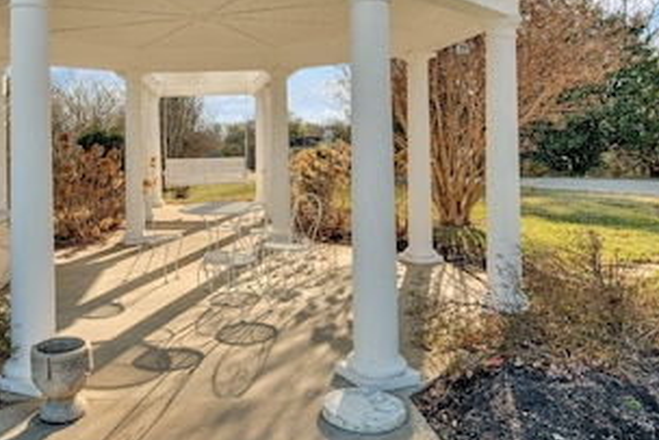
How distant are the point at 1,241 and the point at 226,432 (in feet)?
14.1

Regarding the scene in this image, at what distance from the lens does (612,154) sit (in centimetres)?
2532

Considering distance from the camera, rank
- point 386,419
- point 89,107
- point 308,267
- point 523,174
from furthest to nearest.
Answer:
1. point 523,174
2. point 89,107
3. point 308,267
4. point 386,419

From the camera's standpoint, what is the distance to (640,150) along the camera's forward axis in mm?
24958

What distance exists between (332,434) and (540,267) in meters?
3.07

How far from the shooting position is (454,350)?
581cm

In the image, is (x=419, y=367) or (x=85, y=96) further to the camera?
(x=85, y=96)

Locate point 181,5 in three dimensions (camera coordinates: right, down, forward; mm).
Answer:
(-1652, -2401, 6009)

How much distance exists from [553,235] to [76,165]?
9.36 meters

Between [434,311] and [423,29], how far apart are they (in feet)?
11.7

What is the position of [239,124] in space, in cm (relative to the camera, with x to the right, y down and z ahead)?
(-416, -437, 2560)

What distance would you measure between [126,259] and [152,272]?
3.68 feet

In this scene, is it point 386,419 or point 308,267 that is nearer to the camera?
point 386,419

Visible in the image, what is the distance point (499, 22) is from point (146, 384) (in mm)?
5068

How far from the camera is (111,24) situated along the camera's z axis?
6.87 metres

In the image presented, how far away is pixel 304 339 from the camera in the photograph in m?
6.05

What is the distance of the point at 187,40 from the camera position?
8.54 meters

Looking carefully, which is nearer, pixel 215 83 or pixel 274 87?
pixel 274 87

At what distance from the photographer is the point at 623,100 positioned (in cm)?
2390

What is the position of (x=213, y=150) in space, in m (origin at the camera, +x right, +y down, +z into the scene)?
(-5.06, -3.02, 24.19)

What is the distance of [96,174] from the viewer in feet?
37.3

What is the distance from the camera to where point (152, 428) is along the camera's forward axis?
4085 mm

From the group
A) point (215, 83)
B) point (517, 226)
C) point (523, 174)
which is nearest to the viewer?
point (517, 226)
